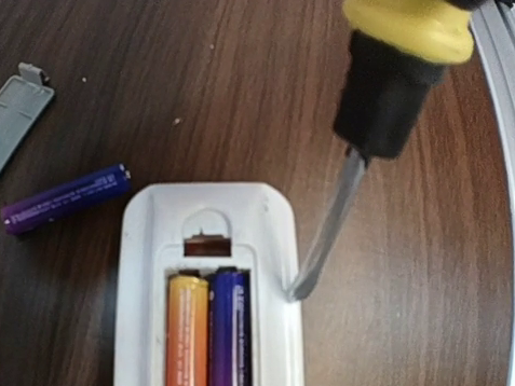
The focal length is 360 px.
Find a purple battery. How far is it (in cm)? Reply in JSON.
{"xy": [228, 357], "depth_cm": 8.5}
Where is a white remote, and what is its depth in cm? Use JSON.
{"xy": [143, 292], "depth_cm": 9.2}
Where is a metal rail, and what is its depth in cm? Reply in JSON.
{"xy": [514, 183], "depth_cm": 13.2}
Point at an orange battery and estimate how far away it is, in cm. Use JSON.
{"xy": [187, 361], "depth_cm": 8.4}
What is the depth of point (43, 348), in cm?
10.4
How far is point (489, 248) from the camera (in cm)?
12.2
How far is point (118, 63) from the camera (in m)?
0.131
